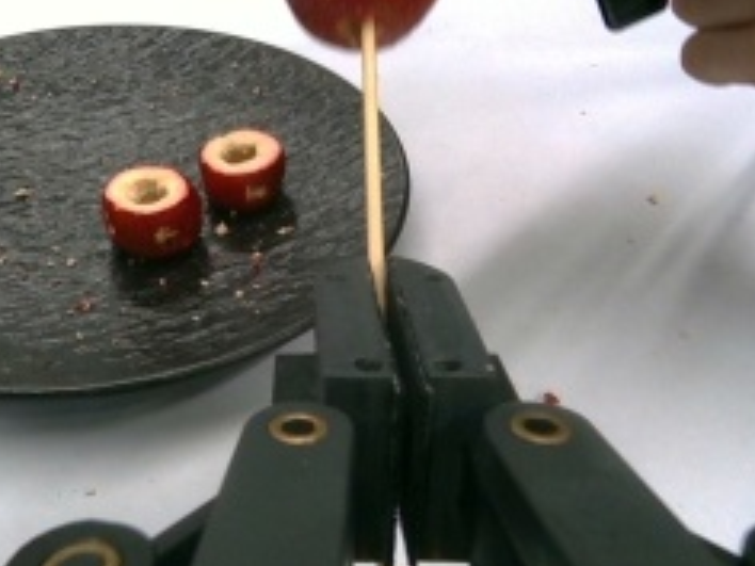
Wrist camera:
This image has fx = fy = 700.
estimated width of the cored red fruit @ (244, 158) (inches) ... 1.0
